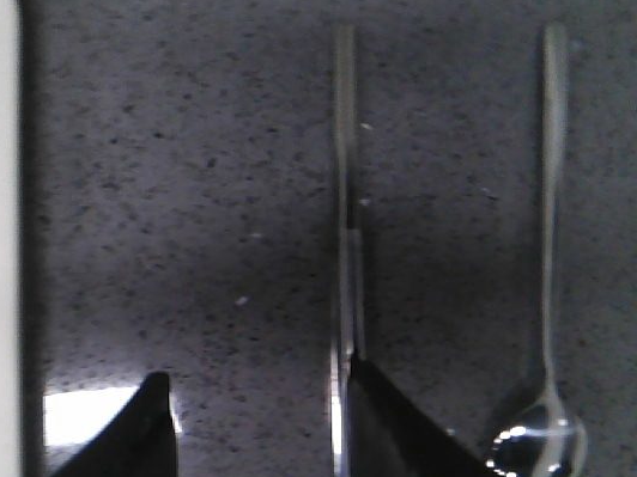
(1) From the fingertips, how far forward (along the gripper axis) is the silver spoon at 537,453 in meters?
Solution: 0.081
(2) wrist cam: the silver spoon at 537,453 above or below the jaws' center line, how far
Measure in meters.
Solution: 0.076 down
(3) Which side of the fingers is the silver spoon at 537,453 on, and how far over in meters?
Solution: 0.102 to the right
